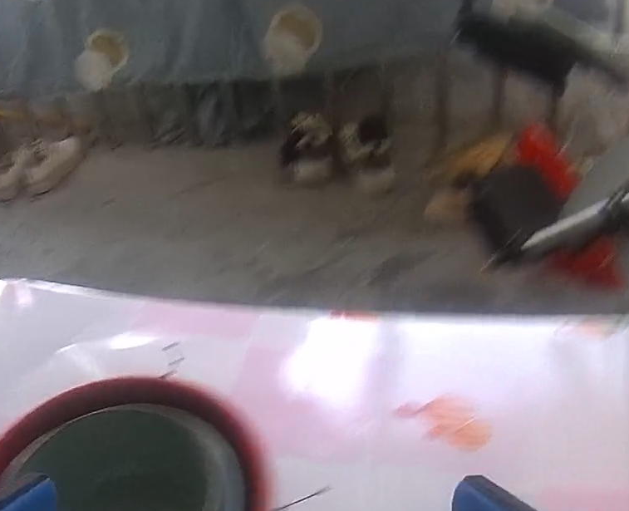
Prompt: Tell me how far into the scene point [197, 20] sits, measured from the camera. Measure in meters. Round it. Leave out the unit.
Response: 1.59

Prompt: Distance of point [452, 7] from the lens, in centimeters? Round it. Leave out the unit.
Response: 135

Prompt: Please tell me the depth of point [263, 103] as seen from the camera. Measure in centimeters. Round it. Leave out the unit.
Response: 176

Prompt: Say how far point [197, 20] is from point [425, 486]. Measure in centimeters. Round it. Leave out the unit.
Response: 150

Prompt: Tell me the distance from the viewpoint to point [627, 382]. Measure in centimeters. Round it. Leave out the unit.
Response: 40

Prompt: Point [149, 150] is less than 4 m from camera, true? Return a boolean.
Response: true

